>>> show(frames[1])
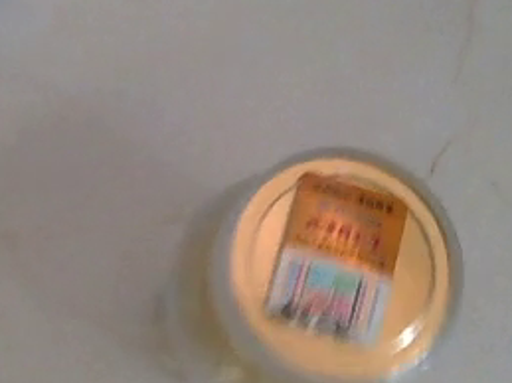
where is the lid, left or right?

right

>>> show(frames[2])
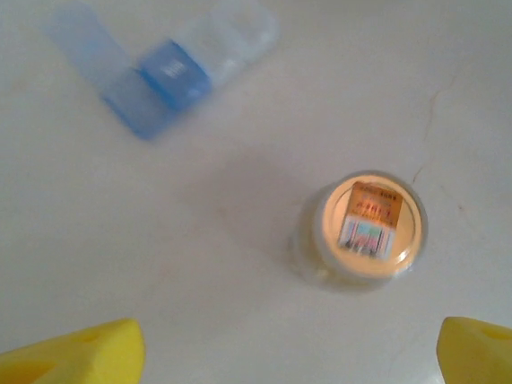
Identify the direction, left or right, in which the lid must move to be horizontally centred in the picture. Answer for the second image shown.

left

